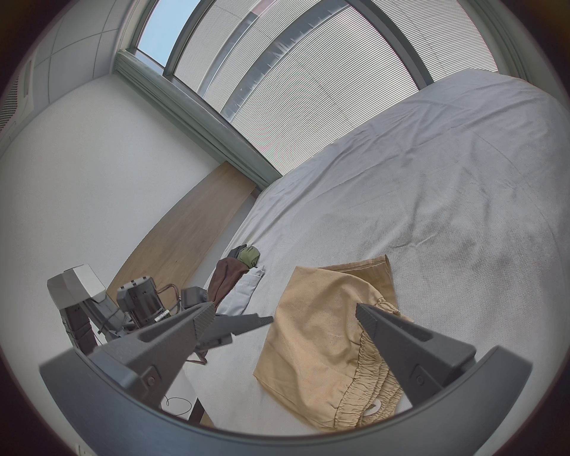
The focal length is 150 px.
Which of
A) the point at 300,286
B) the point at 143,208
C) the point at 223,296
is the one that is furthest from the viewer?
the point at 143,208

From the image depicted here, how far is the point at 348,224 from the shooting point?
352 mm

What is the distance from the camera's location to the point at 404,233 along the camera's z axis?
0.227 meters

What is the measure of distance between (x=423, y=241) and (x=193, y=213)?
1.214 meters

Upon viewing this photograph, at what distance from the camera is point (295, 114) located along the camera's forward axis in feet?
3.329

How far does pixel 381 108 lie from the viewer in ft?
2.565

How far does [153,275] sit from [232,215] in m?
0.723

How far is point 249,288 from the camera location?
46.7 centimetres

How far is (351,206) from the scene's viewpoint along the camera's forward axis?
387 mm

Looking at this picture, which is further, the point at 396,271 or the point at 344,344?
the point at 396,271

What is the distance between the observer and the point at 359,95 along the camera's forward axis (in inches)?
30.54

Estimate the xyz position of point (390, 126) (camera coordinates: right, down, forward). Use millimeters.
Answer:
(456, -440, 506)

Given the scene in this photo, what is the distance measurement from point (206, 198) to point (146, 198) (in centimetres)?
45.2

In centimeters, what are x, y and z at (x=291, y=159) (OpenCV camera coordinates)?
(6.5, -61.1, 129.5)

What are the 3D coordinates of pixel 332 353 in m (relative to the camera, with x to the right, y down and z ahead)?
(0.065, 0.168, 0.167)

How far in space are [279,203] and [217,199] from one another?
2.068 feet

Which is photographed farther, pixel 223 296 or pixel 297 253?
pixel 223 296

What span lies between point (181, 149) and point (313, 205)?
53.54 inches

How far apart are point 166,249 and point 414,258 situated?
1137mm

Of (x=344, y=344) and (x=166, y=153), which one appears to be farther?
(x=166, y=153)

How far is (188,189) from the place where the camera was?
1.094 metres

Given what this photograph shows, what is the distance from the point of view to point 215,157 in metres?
1.338

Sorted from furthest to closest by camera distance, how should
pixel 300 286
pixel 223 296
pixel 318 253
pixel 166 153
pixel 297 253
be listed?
pixel 166 153, pixel 223 296, pixel 297 253, pixel 318 253, pixel 300 286
